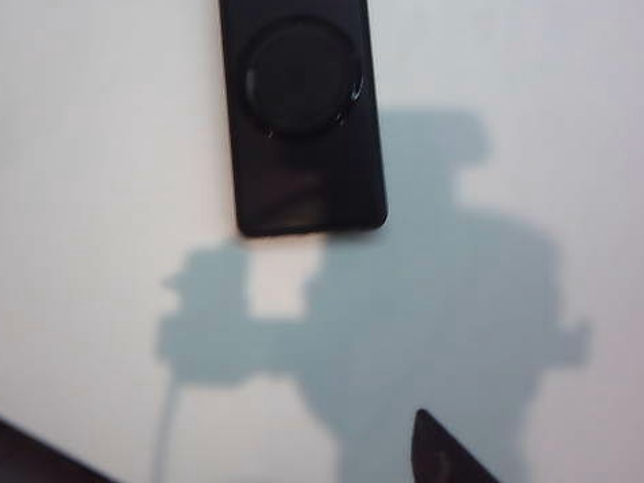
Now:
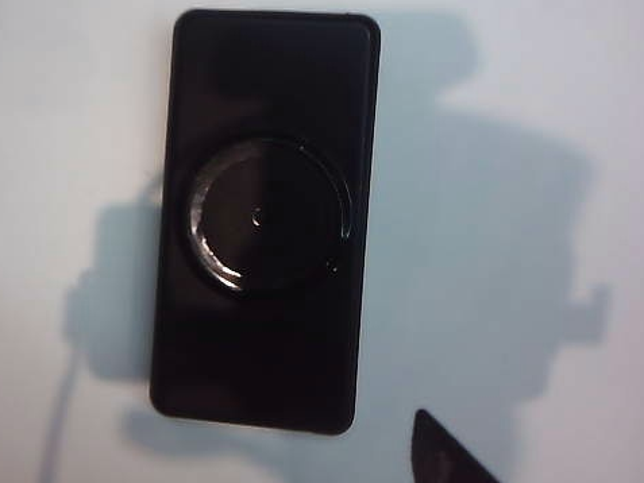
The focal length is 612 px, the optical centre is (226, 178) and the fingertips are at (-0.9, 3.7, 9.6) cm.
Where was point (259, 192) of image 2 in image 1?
[292, 61]
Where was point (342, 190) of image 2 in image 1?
[349, 47]
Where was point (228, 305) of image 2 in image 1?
[283, 145]
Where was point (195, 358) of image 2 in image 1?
[264, 187]
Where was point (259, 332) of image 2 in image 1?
[308, 160]
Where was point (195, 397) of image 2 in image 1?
[267, 215]
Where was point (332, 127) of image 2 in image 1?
[336, 5]
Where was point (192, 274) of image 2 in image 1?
[254, 128]
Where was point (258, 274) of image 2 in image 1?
[300, 117]
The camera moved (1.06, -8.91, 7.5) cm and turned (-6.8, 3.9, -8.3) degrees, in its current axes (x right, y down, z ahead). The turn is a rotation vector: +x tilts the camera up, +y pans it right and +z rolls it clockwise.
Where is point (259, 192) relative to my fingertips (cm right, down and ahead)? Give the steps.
Same point in image 1: (292, 61)
Lens distortion: small
Corrected for the turn = (292, 61) rotated by (6.8, -3.9, 8.3) degrees = (273, -7)
Parallax in y = -7 - 192 = -199 px
Pixels from centre = -7 - 178 = -185 px
Depth = (focal length * move down - pixels from centre * move ahead) / parallax = (612 * (-8.91) - (-185) * 7.5) / (-199) = (-5452.92 - (-1387.5)) / (-199) = -4065.42 / (-199) = 20.4 cm
Right of the camera = (x - centre x) * depth / focal length = (259 - 226) * 20.4 / 612 = 1.1 cm
Down from the camera = (y - centre y) * depth / focal length = (192 - 178) * 20.4 / 612 = 0.5 cm
From the fingertips = (right, down, depth) - fingertips = (1.1, 0.5, 20.4) - (-0.9, 3.7, 9.6) = (2.0, -3.2, 10.8) cm
Between the fingers? no
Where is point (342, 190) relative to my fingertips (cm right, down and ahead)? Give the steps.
Same point in image 1: (349, 47)
Lens distortion: small
Corrected for the turn = (349, 47) rotated by (6.8, -3.9, 8.3) degrees = (333, -12)
Parallax in y = -12 - 190 = -202 px
Pixels from centre = -12 - 178 = -190 px
Depth = (focal length * move down - pixels from centre * move ahead) / parallax = (612 * (-8.91) - (-190) * 7.5) / (-202) = (-5452.92 - (-1425)) / (-202) = -4027.92 / (-202) = 19.9 cm
Right of the camera = (x - centre x) * depth / focal length = (342 - 226) * 19.9 / 612 = 3.8 cm
Down from the camera = (y - centre y) * depth / focal length = (190 - 178) * 19.9 / 612 = 0.4 cm
From the fingertips = (right, down, depth) - fingertips = (3.8, 0.4, 19.9) - (-0.9, 3.7, 9.6) = (4.7, -3.3, 10.3) cm
Between the fingers? no
